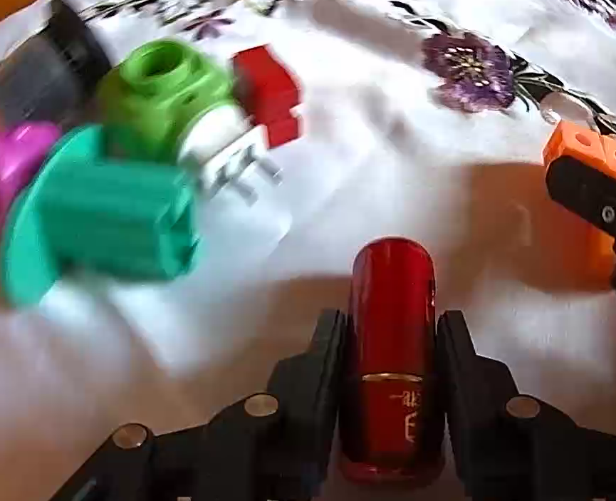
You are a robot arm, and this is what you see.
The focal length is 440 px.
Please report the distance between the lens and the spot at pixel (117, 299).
137 mm.

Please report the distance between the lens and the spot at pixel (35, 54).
155 mm.

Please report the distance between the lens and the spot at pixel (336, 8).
225 mm.

